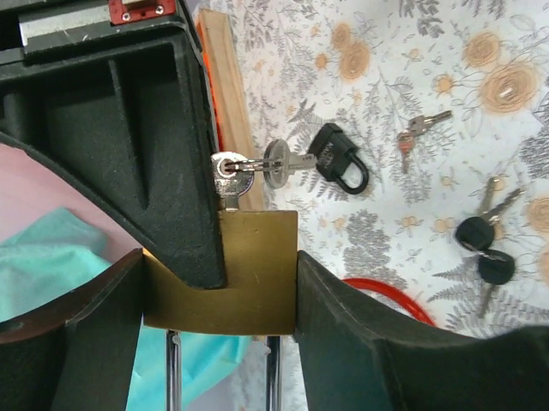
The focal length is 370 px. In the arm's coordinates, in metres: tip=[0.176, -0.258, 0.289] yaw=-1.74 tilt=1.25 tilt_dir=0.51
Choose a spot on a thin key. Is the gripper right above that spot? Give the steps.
Thin key: at (407, 141)
Spot straight below the gripper: (542, 227)
Gap right in the image ≈ -0.114 m
Gap up in the image ≈ 0.079 m
Image right, in the arm's axes = (cos(yaw), sin(yaw)) = (cos(-1.74), sin(-1.74)) = (-0.168, -0.986)
Image up, in the arm's axes = (-sin(yaw), cos(yaw)) = (0.986, -0.168)
Move = gap right × image right + gap up × image up = -0.114 × (-0.168, -0.986) + 0.079 × (0.986, -0.168) = (0.097, 0.099) m
Target = tip + move = (0.176, -0.258) + (0.097, 0.099) = (0.273, -0.159) m
Distance to move = √(0.097² + 0.099²) = 0.139 m
Lined up (within 0.02 m)? 0.139 ≥ 0.02, so no
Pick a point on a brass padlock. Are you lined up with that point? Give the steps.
Brass padlock: at (247, 308)
Spot straight below the gripper: (542, 227)
Gap right in the image ≈ 0.023 m (measured parallel to the ground, though from here the point appears left of the landing spot)
Gap up in the image ≈ -0.014 m
Image right, in the arm's axes = (cos(yaw), sin(yaw)) = (cos(-1.74), sin(-1.74)) = (-0.168, -0.986)
Image up, in the arm's axes = (-sin(yaw), cos(yaw)) = (0.986, -0.168)
Move = gap right × image right + gap up × image up = 0.023 × (-0.168, -0.986) + (-0.014) × (0.986, -0.168) = (-0.018, -0.020) m
Target = tip + move = (0.176, -0.258) + (-0.018, -0.020) = (0.158, -0.278) m
Distance to move = √((-0.018)² + (-0.020)²) = 0.027 m
Lined up (within 0.02 m)? 0.027 ≥ 0.02, so no
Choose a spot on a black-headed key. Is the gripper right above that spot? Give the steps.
Black-headed key: at (497, 265)
Spot straight below the gripper: (542, 227)
Gap right in the image ≈ -0.027 m
Gap up in the image ≈ -0.033 m
Image right, in the arm's axes = (cos(yaw), sin(yaw)) = (cos(-1.74), sin(-1.74)) = (-0.168, -0.986)
Image up, in the arm's axes = (-sin(yaw), cos(yaw)) = (0.986, -0.168)
Move = gap right × image right + gap up × image up = -0.027 × (-0.168, -0.986) + (-0.033) × (0.986, -0.168) = (-0.028, 0.032) m
Target = tip + move = (0.176, -0.258) + (-0.028, 0.032) = (0.148, -0.226) m
Distance to move = √((-0.028)² + 0.032²) = 0.043 m
Lined up (within 0.02 m)? 0.043 ≥ 0.02, so no
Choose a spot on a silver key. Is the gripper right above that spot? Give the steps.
Silver key: at (422, 123)
Spot straight below the gripper: (542, 227)
Gap right in the image ≈ -0.096 m
Gap up in the image ≈ 0.094 m
Image right, in the arm's axes = (cos(yaw), sin(yaw)) = (cos(-1.74), sin(-1.74)) = (-0.168, -0.986)
Image up, in the arm's axes = (-sin(yaw), cos(yaw)) = (0.986, -0.168)
Move = gap right × image right + gap up × image up = -0.096 × (-0.168, -0.986) + 0.094 × (0.986, -0.168) = (0.109, 0.079) m
Target = tip + move = (0.176, -0.258) + (0.109, 0.079) = (0.285, -0.179) m
Distance to move = √(0.109² + 0.079²) = 0.135 m
Lined up (within 0.02 m)? 0.135 ≥ 0.02, so no
